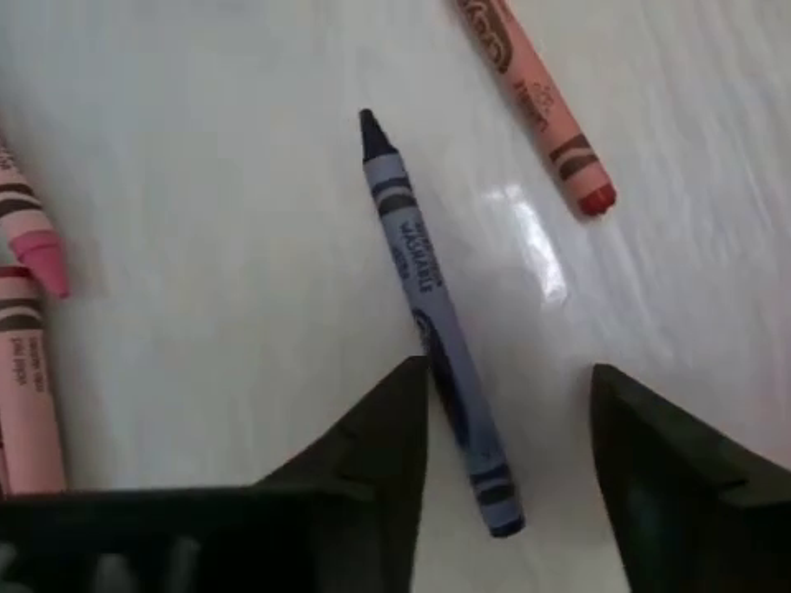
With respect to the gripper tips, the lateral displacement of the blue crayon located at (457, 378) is 1.1 cm left.
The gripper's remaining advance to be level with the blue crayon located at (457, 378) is 0.6 cm.
